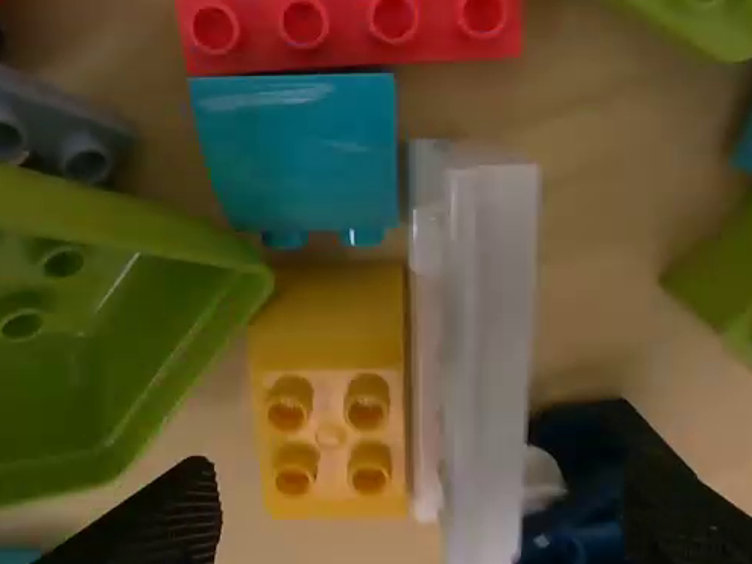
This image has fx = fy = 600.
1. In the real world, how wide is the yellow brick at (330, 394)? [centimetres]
Somewhere near 3.1 centimetres.
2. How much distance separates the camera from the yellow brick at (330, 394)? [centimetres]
Roughly 12.0 centimetres from the viewpoint.
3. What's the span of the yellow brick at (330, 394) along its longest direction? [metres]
It comes to about 0.055 metres.
